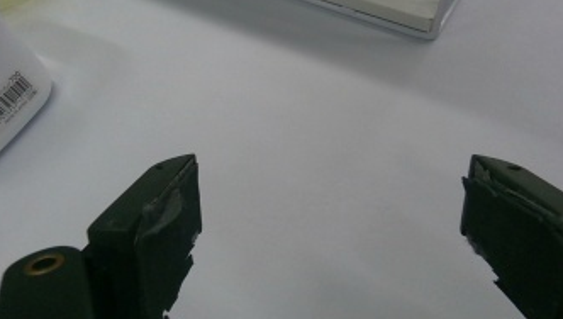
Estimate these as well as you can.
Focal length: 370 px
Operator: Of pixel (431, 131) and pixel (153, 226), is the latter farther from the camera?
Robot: no
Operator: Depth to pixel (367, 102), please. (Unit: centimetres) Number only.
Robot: 21.1
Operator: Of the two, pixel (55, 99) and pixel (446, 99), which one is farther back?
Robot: pixel (55, 99)
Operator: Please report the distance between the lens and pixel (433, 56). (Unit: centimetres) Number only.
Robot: 22.1
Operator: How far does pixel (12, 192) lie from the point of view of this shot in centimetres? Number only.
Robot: 20.9
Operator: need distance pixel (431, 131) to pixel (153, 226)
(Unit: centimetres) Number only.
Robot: 16.6
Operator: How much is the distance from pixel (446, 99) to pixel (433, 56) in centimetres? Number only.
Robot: 3.3
